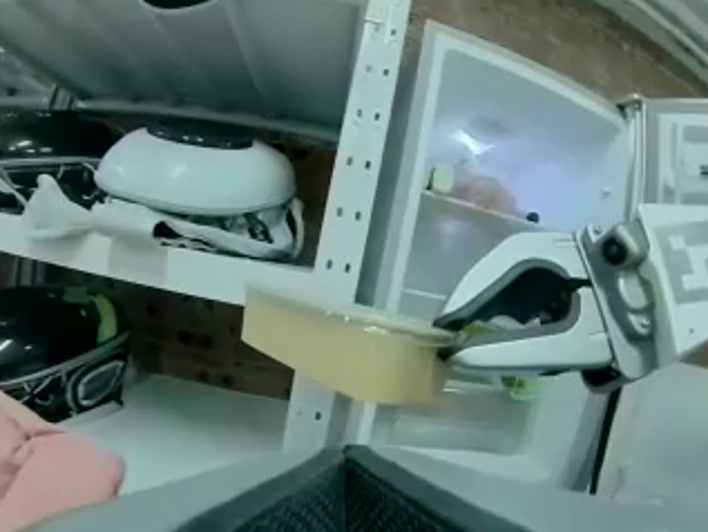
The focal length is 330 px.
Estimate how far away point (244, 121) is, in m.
0.918
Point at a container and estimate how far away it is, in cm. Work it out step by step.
Position in the image: (340, 349)
Edges: (333, 390), (353, 310)
Apparent size = sqrt((353 - 333)**2 + (390 - 310)**2) = 82 px
Physical size ~ 4.8 cm
Distance = focal length * physical size / apparent size = 330 * 4.8 / 82 = 19.3 cm
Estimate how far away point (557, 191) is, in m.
0.736
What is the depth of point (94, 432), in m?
0.587
